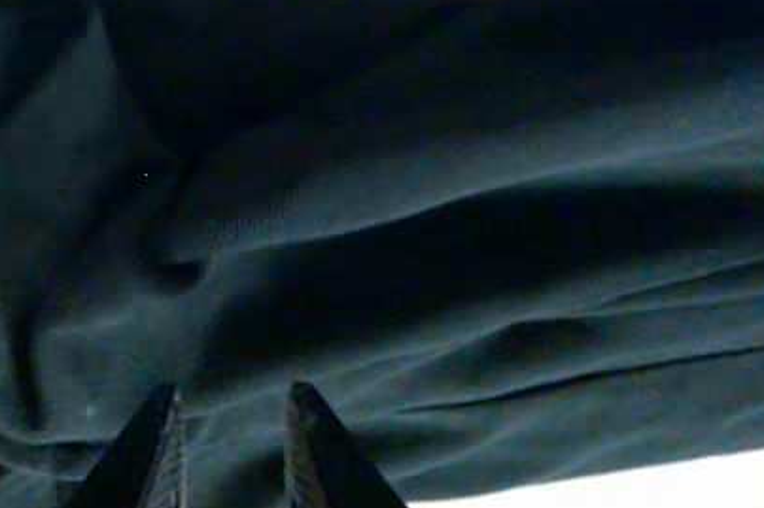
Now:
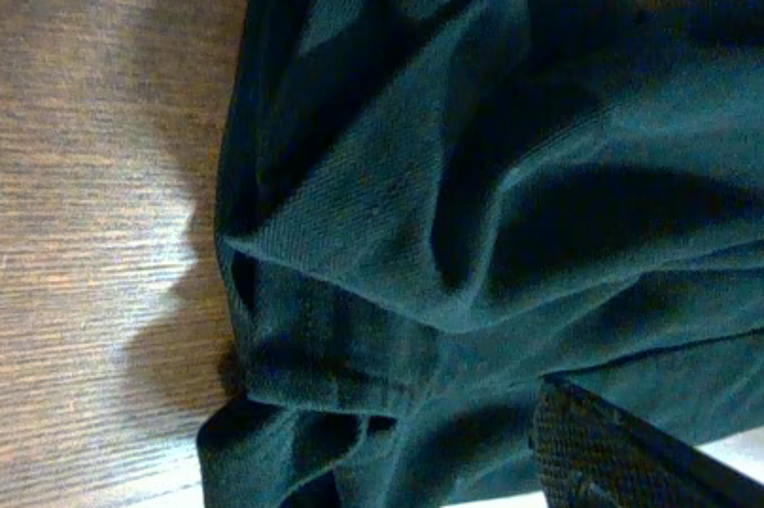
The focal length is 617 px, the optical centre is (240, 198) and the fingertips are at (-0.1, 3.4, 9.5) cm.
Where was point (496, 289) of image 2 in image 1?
[221, 379]
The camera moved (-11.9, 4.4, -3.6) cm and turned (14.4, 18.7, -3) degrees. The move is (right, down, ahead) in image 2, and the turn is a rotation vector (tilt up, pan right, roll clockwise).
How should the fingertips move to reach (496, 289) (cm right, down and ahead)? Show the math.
Same point in image 1: (221, 379)
Lens distortion: small
With the camera's turn undone = (221, 379) rotated by (-14.4, -18.7, 3) degrees = (-24, 581)
Shift in x = -24 − 496 = -520 px
Pixels from centre = -24 − 240 = -264 px
Depth = (focal length × move right − pixels from centre × move ahead) ÷ shift = (617 × (-11.9) − (-264) × (-3.6)) ÷ (-520) = (-7342.3 − 950.4) ÷ (-520) = -8292.7 ÷ (-520) = 15.9 cm
Right of the camera = (x − centre x) × depth ÷ focal length = (496 − 240) × 15.9 ÷ 617 = 6.6 cm
Down from the camera = (y − centre y) × depth ÷ focal length = (289 − 198) × 15.9 ÷ 617 = 2.3 cm
From the fingertips = (right, down, depth) − fingertips = (6.6, 2.3, 15.9) − (-0.1, 3.4, 9.5) = (6.7, -1.1, 6.4) cm
Would closing now pinch that exact spot? no
